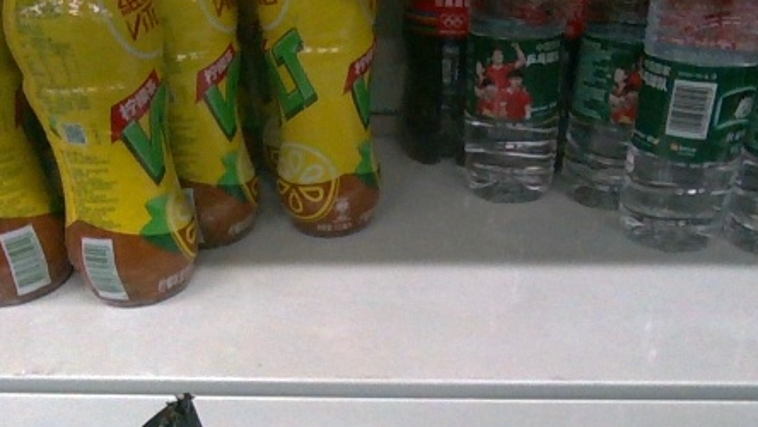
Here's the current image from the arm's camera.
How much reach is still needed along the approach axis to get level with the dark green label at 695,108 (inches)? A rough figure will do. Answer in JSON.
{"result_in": 12}
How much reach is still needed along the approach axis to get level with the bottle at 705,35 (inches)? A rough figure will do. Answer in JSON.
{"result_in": 12}
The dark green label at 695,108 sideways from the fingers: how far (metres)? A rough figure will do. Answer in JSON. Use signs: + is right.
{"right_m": 0.15}
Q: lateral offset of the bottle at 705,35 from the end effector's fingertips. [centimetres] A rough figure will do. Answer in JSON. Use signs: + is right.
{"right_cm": 14}
